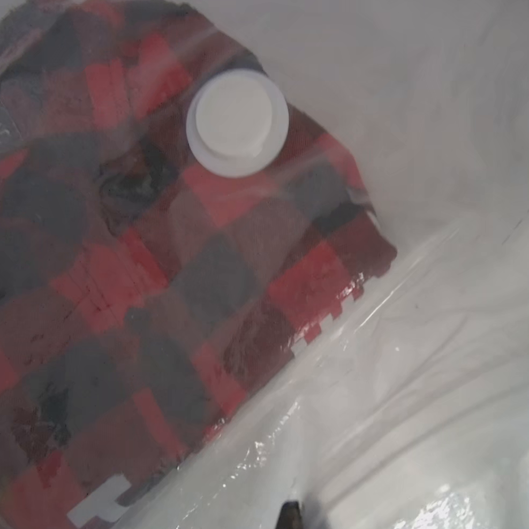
The width across the white valve cap @ (x=237, y=122) works out to 2.0 inches.
The picture puts the red checked shirt @ (x=51, y=273) at a depth of 6.9 inches.
